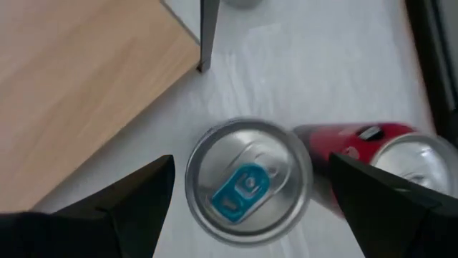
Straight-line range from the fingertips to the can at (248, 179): 1.5 centimeters.
